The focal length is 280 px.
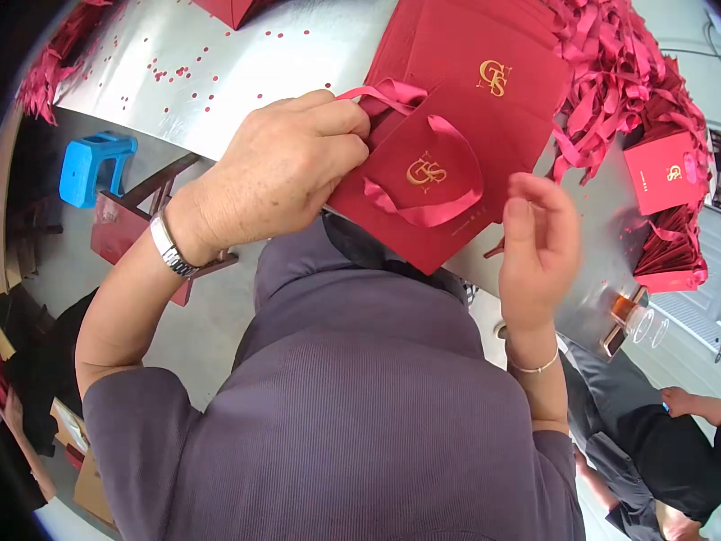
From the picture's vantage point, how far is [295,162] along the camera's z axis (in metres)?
0.140

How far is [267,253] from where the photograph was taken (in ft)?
1.175

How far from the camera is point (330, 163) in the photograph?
0.147m

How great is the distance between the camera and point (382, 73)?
6.78 inches

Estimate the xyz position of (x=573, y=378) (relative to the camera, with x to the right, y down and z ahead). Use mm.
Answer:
(950, 485, 902)

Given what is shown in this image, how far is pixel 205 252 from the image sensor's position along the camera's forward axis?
15.9cm

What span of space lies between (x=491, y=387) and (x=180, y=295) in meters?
0.626

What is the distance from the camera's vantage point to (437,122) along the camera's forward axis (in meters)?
0.167

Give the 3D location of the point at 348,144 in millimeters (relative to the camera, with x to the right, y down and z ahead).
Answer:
(-9, -75, 152)

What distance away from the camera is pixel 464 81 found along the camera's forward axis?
0.556ft

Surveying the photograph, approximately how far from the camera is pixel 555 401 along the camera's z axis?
0.728 ft

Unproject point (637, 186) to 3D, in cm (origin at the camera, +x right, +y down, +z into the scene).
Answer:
(43.8, -14.8, 25.7)

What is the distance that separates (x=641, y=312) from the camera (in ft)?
0.955
